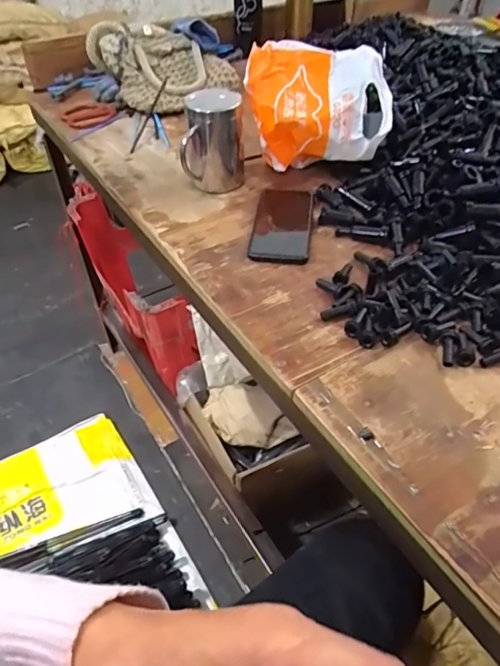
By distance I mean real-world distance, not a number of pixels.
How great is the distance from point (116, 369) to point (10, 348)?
1.087ft

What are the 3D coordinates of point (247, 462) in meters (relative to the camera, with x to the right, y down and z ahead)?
(-0.005, 0.270, 1.013)

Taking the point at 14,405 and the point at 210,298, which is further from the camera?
the point at 14,405

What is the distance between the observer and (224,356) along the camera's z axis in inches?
34.05

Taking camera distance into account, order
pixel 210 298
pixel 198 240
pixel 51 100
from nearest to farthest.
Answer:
pixel 210 298, pixel 198 240, pixel 51 100

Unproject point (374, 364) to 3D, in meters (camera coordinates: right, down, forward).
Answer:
(0.122, 0.031, 0.477)

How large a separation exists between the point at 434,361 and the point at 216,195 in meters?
0.383

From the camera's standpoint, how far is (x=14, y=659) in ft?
0.771

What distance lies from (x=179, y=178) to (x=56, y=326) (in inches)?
36.53

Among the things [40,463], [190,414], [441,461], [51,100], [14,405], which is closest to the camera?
[441,461]

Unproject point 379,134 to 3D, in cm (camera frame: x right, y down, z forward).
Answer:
(17.4, -26.8, 65.6)

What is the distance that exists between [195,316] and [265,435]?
303 millimetres

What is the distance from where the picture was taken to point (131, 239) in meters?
1.213

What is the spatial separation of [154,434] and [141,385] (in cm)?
16.9

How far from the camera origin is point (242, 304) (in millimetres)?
537

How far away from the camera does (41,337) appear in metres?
1.466

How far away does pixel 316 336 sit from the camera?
0.504 metres

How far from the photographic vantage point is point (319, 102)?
2.168 ft

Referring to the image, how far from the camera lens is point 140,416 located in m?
1.294

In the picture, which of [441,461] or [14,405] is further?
[14,405]

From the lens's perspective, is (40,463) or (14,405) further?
(14,405)

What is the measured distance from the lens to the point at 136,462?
1.215 m

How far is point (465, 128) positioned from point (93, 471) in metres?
1.050
